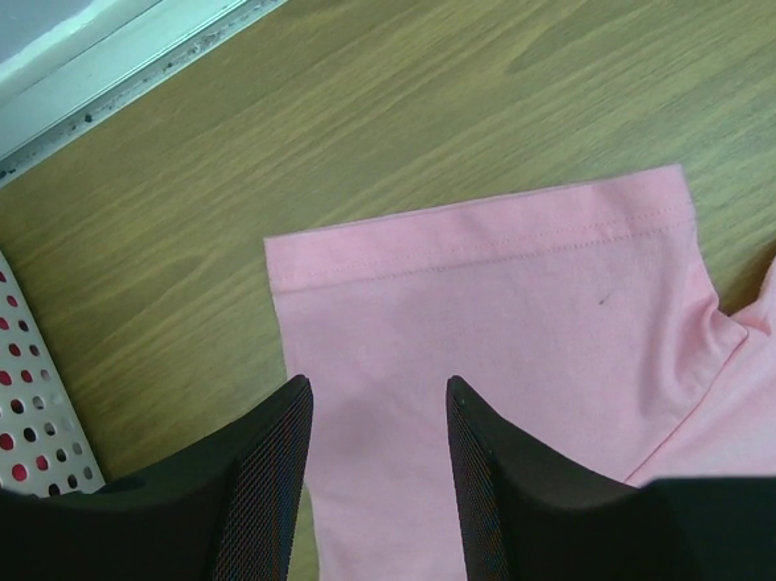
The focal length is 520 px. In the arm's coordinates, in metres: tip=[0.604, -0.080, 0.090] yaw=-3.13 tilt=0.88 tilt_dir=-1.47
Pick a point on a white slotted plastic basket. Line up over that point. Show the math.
White slotted plastic basket: pixel (31, 448)
Going straight down, the gripper lands at: (399, 360)
Error right in the image ≈ -0.130 m
Error up in the image ≈ -0.029 m
Image right, in the arm's axes = (cos(yaw), sin(yaw)) = (cos(-3.13), sin(-3.13)) = (-1.000, -0.012)
Image up, in the arm's axes = (-sin(yaw), cos(yaw)) = (0.012, -1.000)
Move = error right · image right + error up · image up = -0.130 · (-1.000, -0.012) + (-0.029) · (0.012, -1.000) = (0.130, 0.031) m
New position = tip + move = (0.604, -0.080) + (0.130, 0.031) = (0.734, -0.049) m
Distance to move = √(0.130² + 0.031²) = 0.134 m
Lined up already (within 0.02 m)? 0.134 ≥ 0.02, so no
